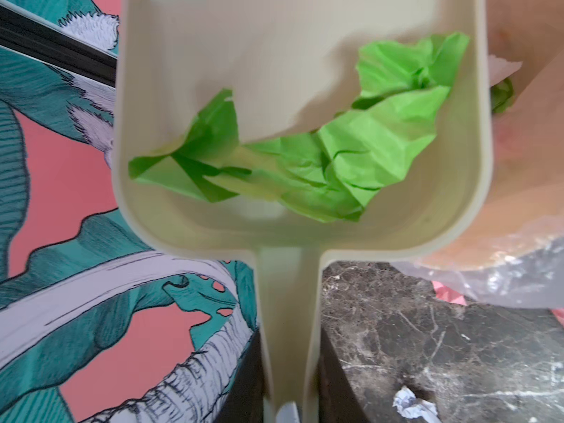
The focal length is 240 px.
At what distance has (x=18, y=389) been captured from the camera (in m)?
0.24

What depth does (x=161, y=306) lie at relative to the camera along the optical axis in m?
0.36

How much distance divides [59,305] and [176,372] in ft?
0.56

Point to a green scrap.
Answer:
[502, 96]

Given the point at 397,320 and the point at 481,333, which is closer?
the point at 481,333

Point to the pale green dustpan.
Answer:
(288,219)

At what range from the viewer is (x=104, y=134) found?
14.37 inches

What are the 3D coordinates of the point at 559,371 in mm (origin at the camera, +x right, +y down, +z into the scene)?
(315, 169, 263)

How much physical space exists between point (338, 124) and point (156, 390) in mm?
393

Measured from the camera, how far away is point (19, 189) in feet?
0.91

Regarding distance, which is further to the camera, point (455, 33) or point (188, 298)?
point (188, 298)

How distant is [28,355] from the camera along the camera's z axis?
0.25 metres

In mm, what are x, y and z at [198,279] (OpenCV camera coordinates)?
(-144, 108, 419)

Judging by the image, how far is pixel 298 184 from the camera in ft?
0.32

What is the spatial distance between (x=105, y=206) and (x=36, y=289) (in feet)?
0.37

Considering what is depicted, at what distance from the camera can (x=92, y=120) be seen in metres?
0.36

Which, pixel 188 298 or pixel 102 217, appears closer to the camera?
pixel 102 217

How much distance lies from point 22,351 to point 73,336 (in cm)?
3.9

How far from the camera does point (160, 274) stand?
0.37 meters
